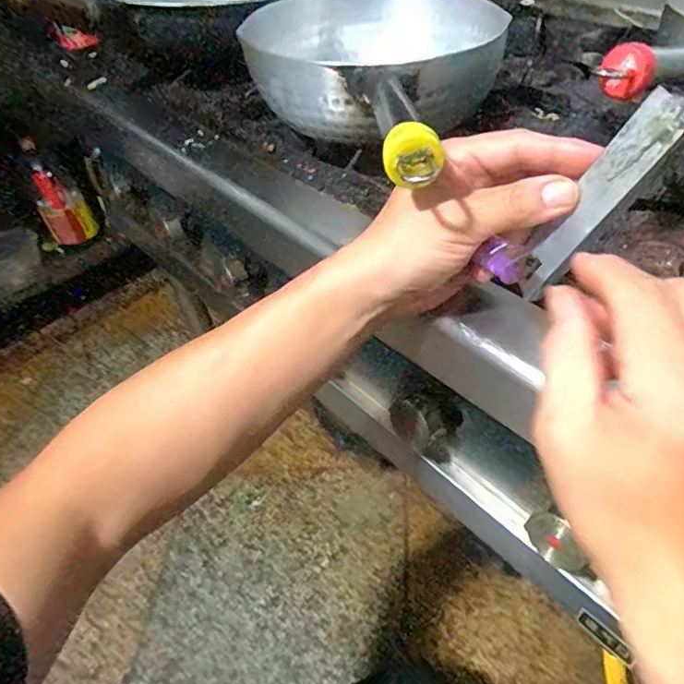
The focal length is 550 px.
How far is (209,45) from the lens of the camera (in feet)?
2.213

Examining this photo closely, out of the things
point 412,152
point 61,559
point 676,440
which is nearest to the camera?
point 676,440

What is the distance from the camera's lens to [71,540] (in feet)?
1.077

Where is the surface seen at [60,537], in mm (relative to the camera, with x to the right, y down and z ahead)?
(-160, 112, 326)

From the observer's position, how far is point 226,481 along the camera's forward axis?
1.198 meters

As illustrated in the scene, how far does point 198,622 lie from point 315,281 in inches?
35.16

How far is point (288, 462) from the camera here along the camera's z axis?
1.204 m

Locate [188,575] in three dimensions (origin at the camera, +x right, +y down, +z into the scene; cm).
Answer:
(-28.9, 44.4, 106.7)

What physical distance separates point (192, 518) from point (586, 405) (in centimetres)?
107.9

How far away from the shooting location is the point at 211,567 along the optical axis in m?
1.070

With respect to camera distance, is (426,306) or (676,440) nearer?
(676,440)

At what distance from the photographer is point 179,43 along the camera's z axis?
651mm

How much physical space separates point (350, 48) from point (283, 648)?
3.054ft

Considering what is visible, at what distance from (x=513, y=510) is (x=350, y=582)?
62.1 centimetres

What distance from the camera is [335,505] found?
112.5 cm

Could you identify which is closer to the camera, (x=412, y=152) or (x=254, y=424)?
(x=412, y=152)

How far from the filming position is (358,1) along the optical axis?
57.7 centimetres

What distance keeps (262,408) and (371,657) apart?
2.509 feet

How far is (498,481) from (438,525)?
24.06 inches

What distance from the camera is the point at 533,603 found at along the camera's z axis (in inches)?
37.65

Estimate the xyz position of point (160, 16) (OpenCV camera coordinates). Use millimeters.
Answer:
(-201, -363, 616)

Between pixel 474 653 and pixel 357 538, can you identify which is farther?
pixel 357 538

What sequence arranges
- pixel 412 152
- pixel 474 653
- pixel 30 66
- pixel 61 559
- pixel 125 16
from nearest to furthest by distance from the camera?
pixel 412 152, pixel 61 559, pixel 125 16, pixel 30 66, pixel 474 653
